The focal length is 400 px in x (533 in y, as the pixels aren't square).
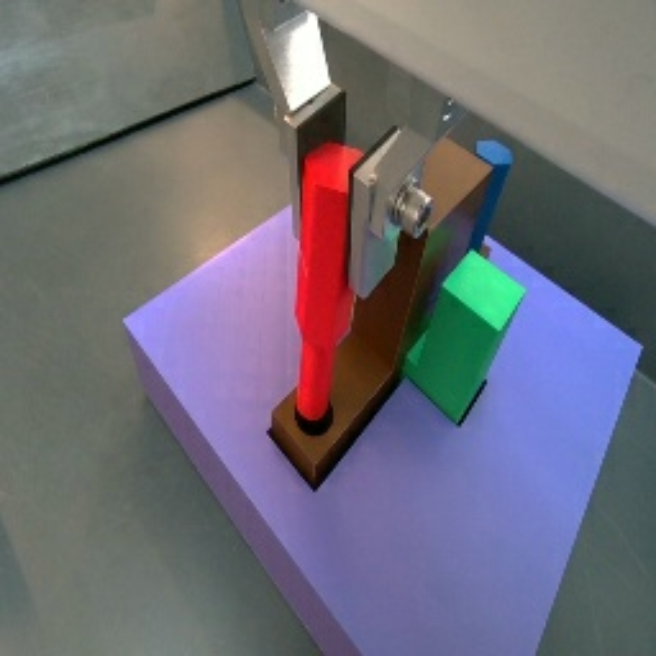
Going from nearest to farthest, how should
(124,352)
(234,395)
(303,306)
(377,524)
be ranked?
(303,306) < (377,524) < (234,395) < (124,352)

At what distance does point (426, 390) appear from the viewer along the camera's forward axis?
0.719ft

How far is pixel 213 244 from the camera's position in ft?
1.15

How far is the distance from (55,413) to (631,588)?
0.36 m

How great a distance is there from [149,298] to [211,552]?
6.33 inches

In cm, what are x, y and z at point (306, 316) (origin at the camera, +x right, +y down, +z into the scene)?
(-0.6, -0.3, 15.4)

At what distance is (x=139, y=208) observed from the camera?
36.6 cm

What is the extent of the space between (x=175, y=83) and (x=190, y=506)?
0.38 metres

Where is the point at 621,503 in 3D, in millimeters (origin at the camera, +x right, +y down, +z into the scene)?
(197, 86, 259)

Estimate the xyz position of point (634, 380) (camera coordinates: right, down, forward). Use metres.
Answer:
(0.250, 0.032, 0.315)

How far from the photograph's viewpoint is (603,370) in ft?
0.80

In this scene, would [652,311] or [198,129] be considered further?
[198,129]

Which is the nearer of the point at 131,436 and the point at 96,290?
the point at 131,436

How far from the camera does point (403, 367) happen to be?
225 mm

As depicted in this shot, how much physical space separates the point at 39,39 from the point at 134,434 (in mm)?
331

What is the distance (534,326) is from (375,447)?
132 millimetres

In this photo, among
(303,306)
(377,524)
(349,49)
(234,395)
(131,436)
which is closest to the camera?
(303,306)

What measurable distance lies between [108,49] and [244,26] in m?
0.17

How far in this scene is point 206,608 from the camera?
0.673ft

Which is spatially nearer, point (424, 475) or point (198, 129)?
point (424, 475)

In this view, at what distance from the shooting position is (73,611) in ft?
0.65

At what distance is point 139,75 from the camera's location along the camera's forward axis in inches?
17.14

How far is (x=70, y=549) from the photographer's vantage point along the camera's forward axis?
213 mm
